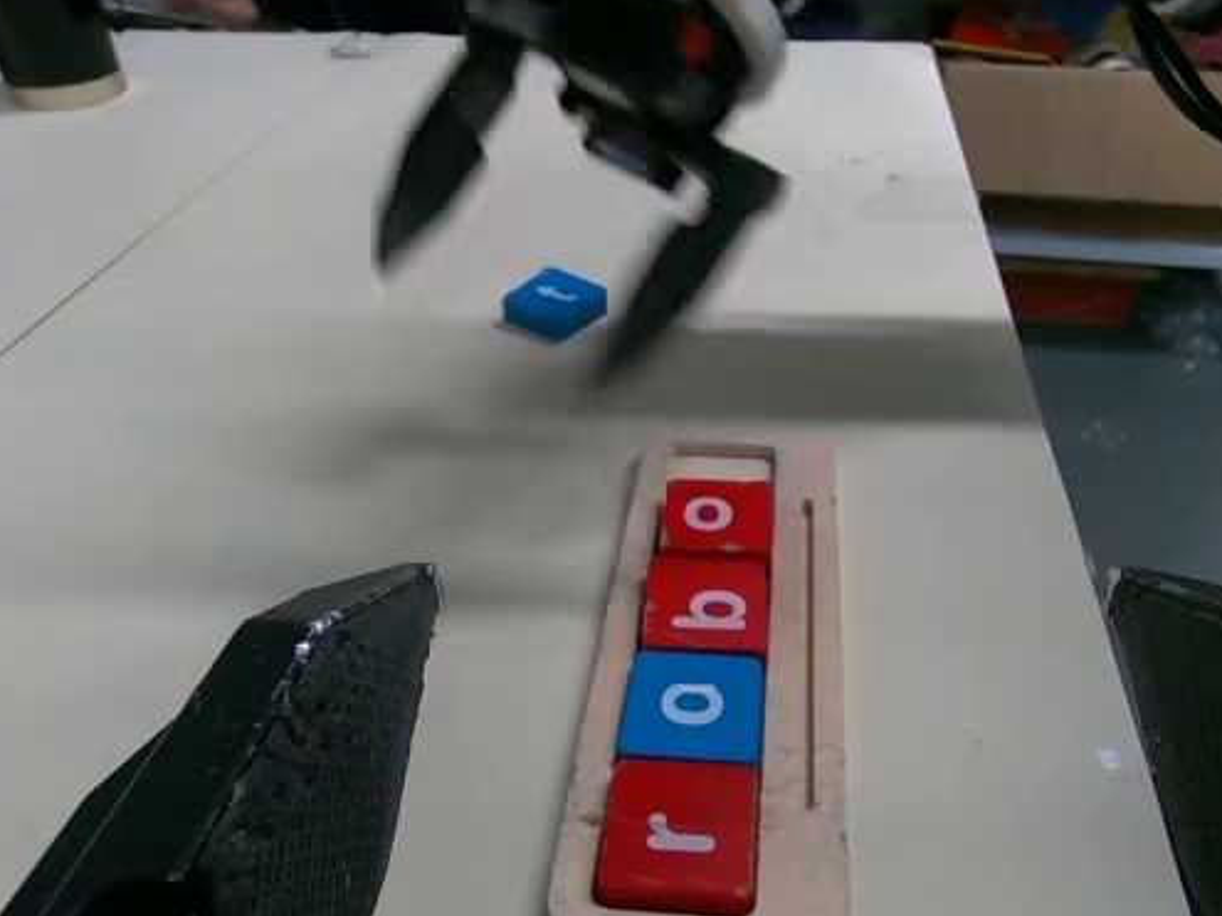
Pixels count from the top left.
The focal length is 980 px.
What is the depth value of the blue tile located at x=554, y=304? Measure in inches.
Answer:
14.7 in
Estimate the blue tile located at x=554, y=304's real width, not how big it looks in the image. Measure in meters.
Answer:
0.040 m
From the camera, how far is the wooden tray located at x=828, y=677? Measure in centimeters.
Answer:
23.9 cm
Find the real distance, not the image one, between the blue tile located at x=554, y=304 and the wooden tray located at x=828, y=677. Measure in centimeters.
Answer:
20.0 cm
